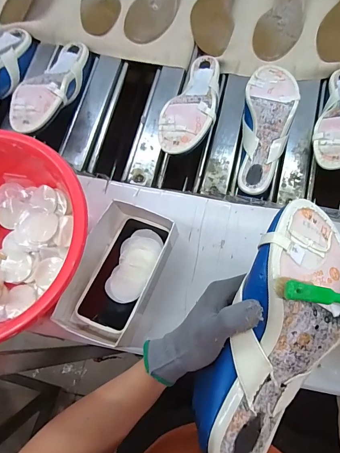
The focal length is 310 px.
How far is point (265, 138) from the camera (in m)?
0.52
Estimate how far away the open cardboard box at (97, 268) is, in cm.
45.1
